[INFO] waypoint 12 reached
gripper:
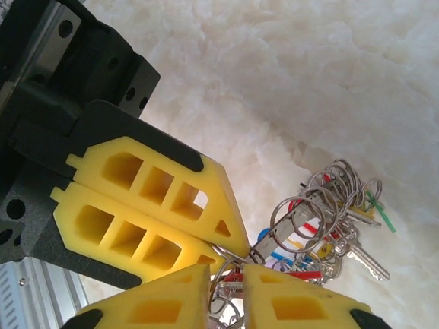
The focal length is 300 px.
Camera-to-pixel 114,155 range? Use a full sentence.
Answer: The depth of pixel 114,155 is 93mm.
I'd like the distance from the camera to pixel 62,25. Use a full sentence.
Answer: Pixel 62,25 appears at a camera distance of 102mm.
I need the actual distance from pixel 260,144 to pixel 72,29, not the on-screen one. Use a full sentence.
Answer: Pixel 260,144 and pixel 72,29 are 215mm apart.
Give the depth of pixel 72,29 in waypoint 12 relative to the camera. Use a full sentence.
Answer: The scene depth at pixel 72,29 in waypoint 12 is 105mm.
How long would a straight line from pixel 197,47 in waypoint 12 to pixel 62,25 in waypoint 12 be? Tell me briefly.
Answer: Straight-line distance, pixel 197,47 in waypoint 12 to pixel 62,25 in waypoint 12: 296mm.
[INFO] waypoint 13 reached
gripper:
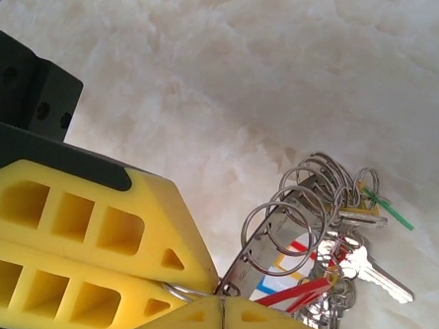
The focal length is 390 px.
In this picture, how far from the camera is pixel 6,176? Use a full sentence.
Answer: The scene depth at pixel 6,176 is 92mm.
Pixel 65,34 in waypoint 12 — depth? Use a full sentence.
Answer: Pixel 65,34 in waypoint 12 has a depth from the camera of 104mm.
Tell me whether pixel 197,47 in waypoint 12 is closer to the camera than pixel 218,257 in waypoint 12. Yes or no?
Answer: no
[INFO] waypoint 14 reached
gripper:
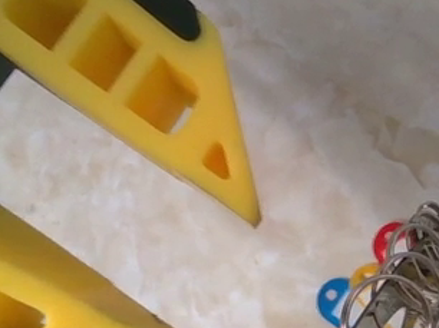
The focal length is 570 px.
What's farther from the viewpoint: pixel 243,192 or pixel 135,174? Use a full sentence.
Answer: In terms of distance to the camera, between pixel 243,192 and pixel 135,174 the larger belongs to pixel 135,174.
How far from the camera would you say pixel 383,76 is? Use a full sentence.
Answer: Pixel 383,76 sits 311mm from the camera.
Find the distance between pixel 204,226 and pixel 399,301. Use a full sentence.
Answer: The actual distance between pixel 204,226 and pixel 399,301 is close to 115mm.
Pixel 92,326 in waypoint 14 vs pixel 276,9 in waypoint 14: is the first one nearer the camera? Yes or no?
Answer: yes
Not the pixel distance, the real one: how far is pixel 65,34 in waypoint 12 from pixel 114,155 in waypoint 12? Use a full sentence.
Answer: The actual distance between pixel 65,34 in waypoint 12 and pixel 114,155 in waypoint 12 is close to 49mm.
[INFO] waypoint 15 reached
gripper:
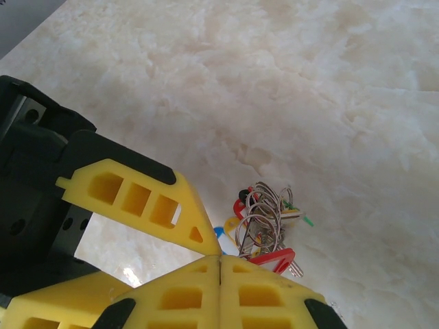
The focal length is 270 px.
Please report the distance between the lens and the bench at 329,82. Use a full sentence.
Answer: From the lens, the bench at 329,82 is about 305mm away.
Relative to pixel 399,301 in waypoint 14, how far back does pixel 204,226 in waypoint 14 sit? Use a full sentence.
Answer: Measured from the camera, pixel 204,226 in waypoint 14 sits behind pixel 399,301 in waypoint 14 by 64mm.
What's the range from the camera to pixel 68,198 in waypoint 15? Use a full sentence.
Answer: From the look of it, pixel 68,198 in waypoint 15 is 94mm from the camera.
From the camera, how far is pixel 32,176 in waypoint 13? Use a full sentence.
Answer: From the look of it, pixel 32,176 in waypoint 13 is 92mm from the camera.
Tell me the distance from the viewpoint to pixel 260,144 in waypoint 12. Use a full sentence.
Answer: Pixel 260,144 in waypoint 12 lies at roughly 298mm from the camera.
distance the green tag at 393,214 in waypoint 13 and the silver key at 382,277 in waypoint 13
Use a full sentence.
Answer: The green tag at 393,214 in waypoint 13 and the silver key at 382,277 in waypoint 13 are 39mm apart.
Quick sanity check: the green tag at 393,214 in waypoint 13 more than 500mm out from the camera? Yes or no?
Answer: no
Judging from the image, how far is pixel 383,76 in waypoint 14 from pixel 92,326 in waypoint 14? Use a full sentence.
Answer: Taking depth into account, pixel 383,76 in waypoint 14 and pixel 92,326 in waypoint 14 are 254mm apart.
